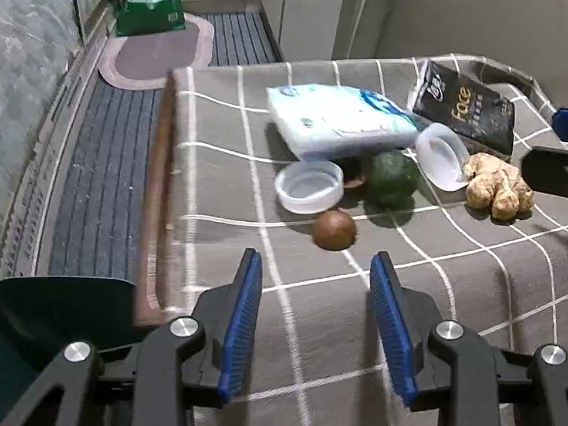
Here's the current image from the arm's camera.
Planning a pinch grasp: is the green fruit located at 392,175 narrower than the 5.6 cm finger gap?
yes

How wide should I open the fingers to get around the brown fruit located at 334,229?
About 1.9 cm.

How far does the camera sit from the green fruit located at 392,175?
17.1 cm from the camera.

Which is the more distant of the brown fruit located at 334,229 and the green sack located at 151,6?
The farther one is the green sack.

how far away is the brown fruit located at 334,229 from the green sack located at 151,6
Best guess: 126.3 cm.

